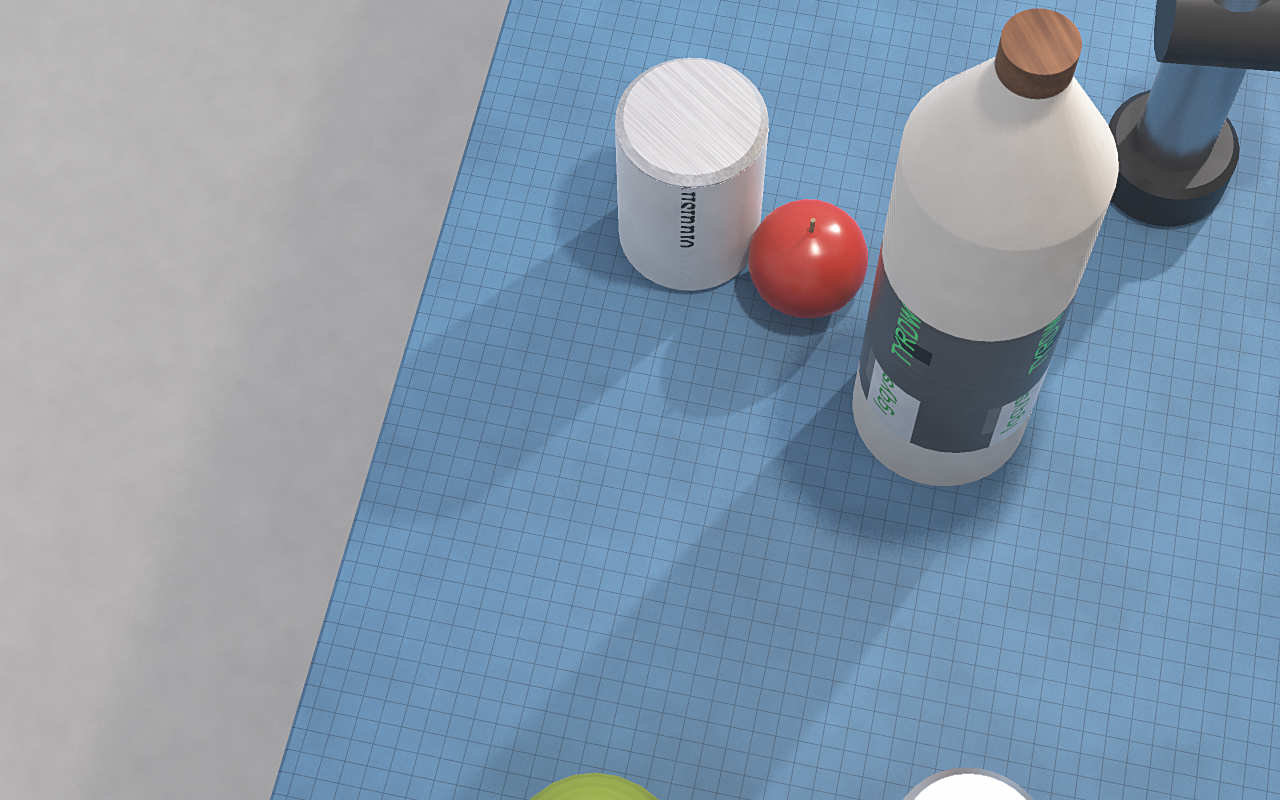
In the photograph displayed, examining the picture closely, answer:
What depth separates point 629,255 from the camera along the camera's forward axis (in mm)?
1073

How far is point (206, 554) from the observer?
2033 mm

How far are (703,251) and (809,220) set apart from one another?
2.17 inches

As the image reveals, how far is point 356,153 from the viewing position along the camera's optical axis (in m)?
2.236

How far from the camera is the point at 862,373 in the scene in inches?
39.33

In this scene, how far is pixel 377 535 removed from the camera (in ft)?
3.339

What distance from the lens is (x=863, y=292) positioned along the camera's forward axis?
42.32 inches

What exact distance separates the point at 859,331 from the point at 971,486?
3.99 inches

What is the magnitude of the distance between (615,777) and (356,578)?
0.592ft

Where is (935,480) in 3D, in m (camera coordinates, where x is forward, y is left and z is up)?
(1.021, -0.146, -0.040)

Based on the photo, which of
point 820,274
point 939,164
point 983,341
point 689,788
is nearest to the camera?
point 939,164

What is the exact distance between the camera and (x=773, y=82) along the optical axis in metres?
1.133

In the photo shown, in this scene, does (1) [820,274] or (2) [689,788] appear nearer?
(2) [689,788]

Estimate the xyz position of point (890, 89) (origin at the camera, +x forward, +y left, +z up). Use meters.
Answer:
(1.130, -0.137, 0.170)

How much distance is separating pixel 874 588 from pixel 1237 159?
300mm

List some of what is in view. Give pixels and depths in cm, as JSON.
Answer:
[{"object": "bottle", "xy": [982, 255], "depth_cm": 82.5}]

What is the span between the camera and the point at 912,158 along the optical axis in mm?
829

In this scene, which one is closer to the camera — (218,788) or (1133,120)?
(1133,120)
